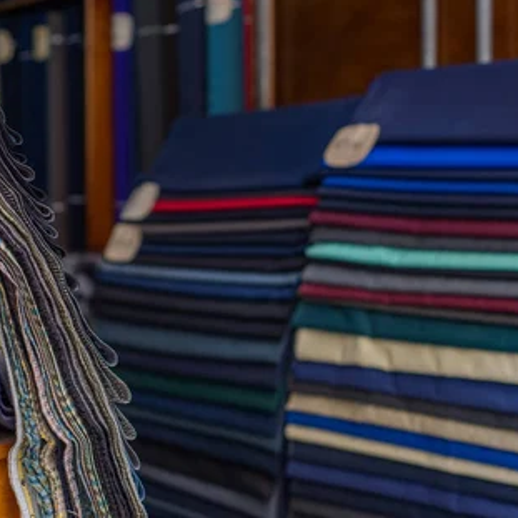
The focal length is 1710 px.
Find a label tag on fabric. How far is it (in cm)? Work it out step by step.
Location: (352, 145)
Opposite edges: (325, 162), (378, 125)
Apparent size = sqrt((378 - 325)^2 + (162 - 125)^2) = 65 px
Physical size ≈ 7.4 cm
Depth = focal length * physical size / apparent size = 1710 * 7.4 / 65 = 194.7 cm
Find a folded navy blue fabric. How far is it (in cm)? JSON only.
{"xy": [505, 200], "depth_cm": 177.8}
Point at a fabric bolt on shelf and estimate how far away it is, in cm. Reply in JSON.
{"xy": [483, 287], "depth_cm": 176.3}
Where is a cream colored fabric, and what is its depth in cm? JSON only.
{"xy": [467, 362], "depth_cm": 176.1}
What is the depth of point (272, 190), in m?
2.064
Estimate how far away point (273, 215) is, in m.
2.041
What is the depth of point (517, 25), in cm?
212.0
